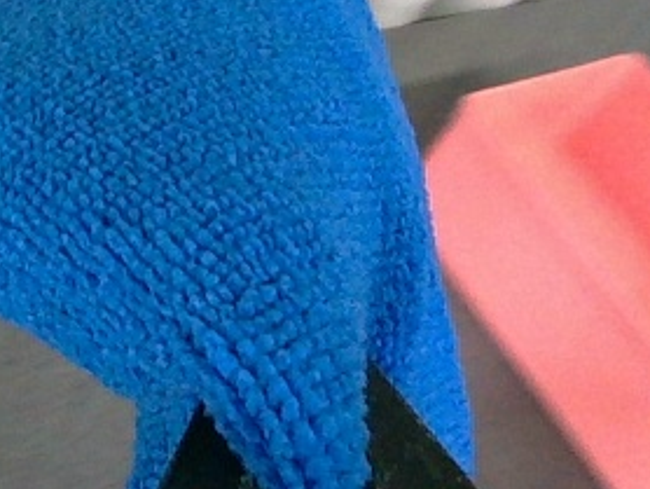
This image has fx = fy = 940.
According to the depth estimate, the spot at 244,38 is 11.7 cm from the camera.
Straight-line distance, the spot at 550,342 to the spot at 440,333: 47.1 cm.
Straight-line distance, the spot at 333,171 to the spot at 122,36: 3.4 cm.
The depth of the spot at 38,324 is 9.0 cm.
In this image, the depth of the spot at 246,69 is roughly 11.2 cm.
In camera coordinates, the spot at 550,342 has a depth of 58.7 cm.
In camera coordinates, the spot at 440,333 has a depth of 13.3 cm.
